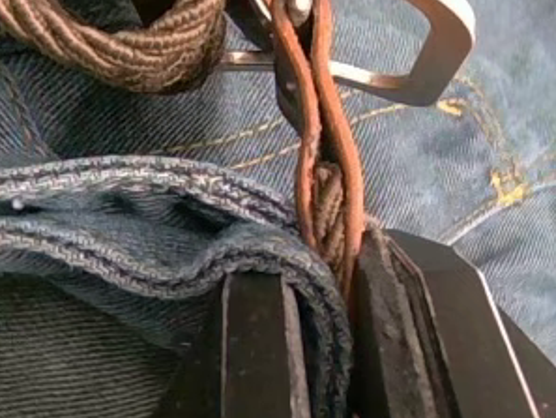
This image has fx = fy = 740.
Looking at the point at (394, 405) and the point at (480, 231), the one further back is the point at (480, 231).
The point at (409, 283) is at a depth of 7.7 centimeters.
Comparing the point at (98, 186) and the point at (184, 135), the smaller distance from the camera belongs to the point at (98, 186).
